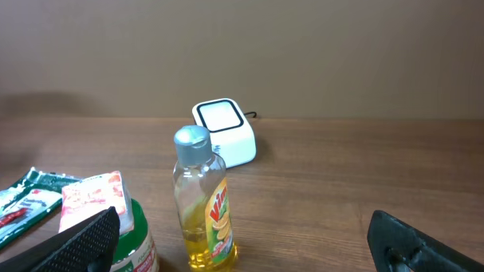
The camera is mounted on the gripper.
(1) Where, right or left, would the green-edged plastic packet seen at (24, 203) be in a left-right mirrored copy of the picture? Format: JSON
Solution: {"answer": "right"}
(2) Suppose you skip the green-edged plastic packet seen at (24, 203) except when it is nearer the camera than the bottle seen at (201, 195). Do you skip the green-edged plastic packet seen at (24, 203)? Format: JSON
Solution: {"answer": "yes"}
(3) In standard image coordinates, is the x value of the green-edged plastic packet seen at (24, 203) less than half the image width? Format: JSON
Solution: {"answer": "yes"}
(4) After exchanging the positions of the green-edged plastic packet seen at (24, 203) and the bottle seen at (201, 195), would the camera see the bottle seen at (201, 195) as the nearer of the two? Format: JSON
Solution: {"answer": "no"}
